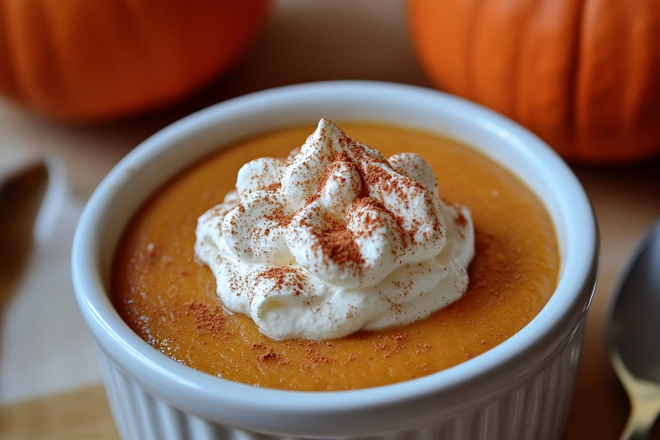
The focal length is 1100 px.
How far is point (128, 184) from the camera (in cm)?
21.9
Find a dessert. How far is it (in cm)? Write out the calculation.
Position in the image: (360, 354)
Edges: (115, 291), (558, 259)
Span in the image = √((558 − 115)² + (291 − 259)²) = 444 px
Actual span ≈ 8.1 cm
Depth = focal length × actual span ÷ span in the image = 1100 × 8.1 ÷ 444 = 20.1 cm
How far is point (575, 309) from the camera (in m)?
0.184
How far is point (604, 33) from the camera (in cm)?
25.2
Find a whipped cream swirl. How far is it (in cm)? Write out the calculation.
Position in the image: (335, 241)
Edges: (195, 243), (472, 237)
Span in the image = √((472 − 195)² + (243 − 237)²) = 277 px
Actual span ≈ 4.9 cm
Depth = focal length × actual span ÷ span in the image = 1100 × 4.9 ÷ 277 = 19.5 cm
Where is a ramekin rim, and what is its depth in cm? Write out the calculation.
Position in the image: (310, 398)
Edges: (76, 295), (594, 255)
Span in the image = √((594 − 76)² + (295 − 255)²) = 520 px
Actual span ≈ 8.8 cm
Depth = focal length × actual span ÷ span in the image = 1100 × 8.8 ÷ 520 = 18.6 cm
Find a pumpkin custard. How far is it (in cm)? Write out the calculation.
Position in the image: (336, 259)
Edges: (115, 275), (554, 245)
Span in the image = √((554 − 115)² + (275 − 245)²) = 440 px
Actual span ≈ 7.8 cm
Depth = focal length × actual span ÷ span in the image = 1100 × 7.8 ÷ 440 = 19.5 cm
